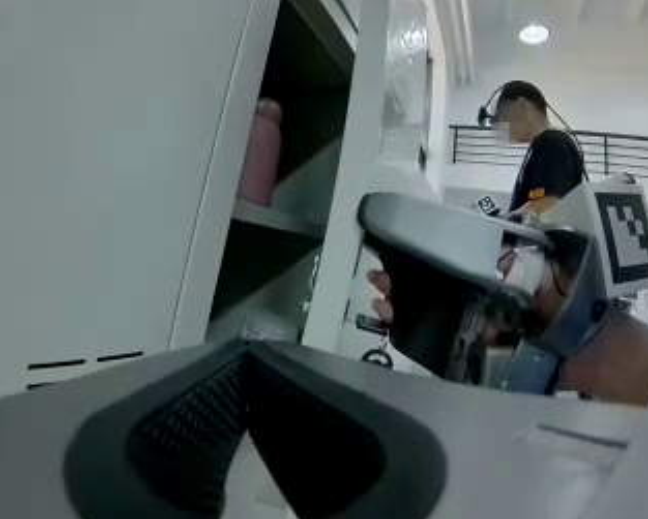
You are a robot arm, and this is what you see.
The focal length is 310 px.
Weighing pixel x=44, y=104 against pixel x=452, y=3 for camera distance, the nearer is pixel x=44, y=104.
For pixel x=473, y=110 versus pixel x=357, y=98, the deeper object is pixel x=473, y=110.
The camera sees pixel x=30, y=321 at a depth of 10 centimetres.
